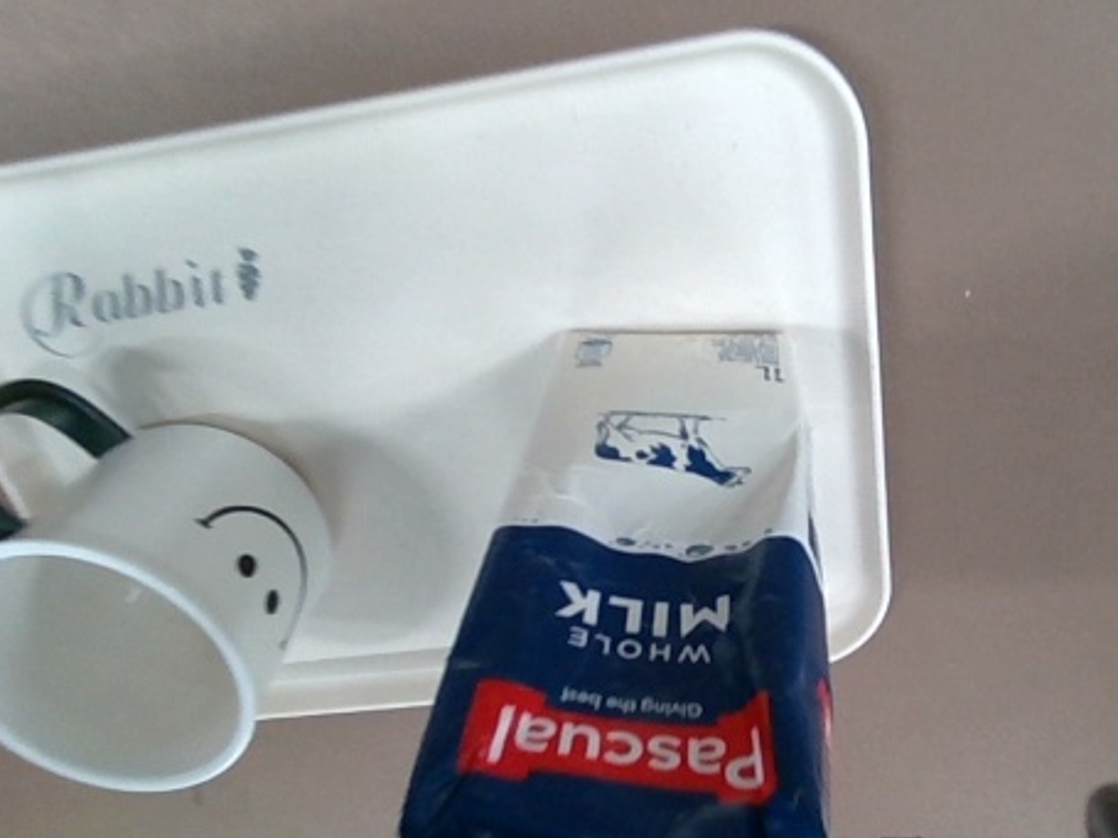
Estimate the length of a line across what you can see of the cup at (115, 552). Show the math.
Real size ≈ 11.2 cm
Opposite edges: (57, 772), (149, 428)
Size in the image = sqrt((149 - 57)^2 + (772 - 428)^2) = 356 px
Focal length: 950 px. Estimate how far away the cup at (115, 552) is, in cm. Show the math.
Depth = focal length * real size / size in the image = 950 * 11.2 / 356 = 29.9 cm
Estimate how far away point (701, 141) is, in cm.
27.4
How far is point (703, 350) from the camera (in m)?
0.285
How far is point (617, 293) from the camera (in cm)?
29.9
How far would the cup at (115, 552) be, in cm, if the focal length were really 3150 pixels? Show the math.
Depth = focal length * real size / size in the image = 3150 * 11.2 / 356 = 99.1 cm
